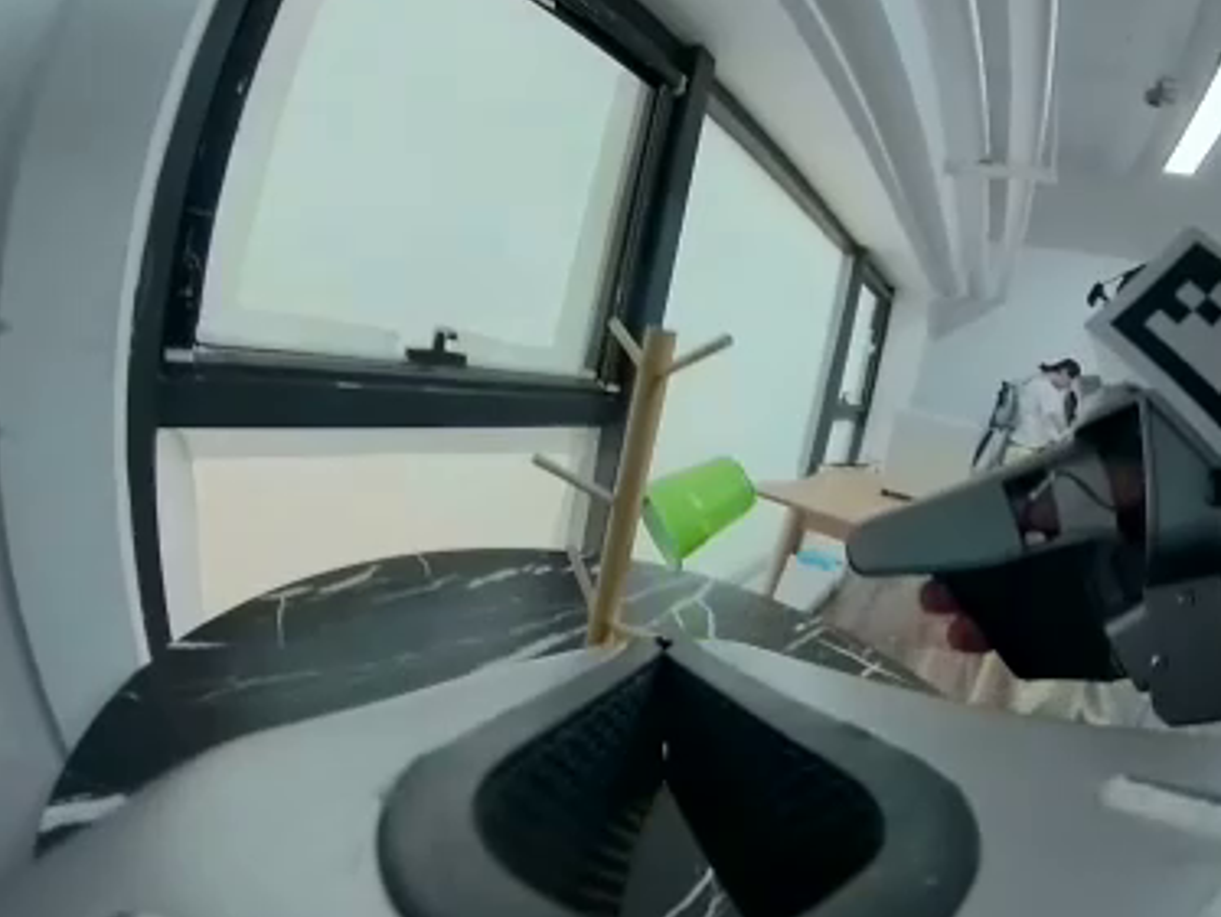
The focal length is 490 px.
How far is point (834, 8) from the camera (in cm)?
104.6
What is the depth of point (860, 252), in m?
2.554
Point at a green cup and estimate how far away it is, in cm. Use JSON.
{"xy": [700, 504], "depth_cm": 34.5}
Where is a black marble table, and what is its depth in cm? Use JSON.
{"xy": [321, 631], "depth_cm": 39.6}
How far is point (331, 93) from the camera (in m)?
0.582
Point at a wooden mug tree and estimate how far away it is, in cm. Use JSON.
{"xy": [628, 491], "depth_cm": 32.9}
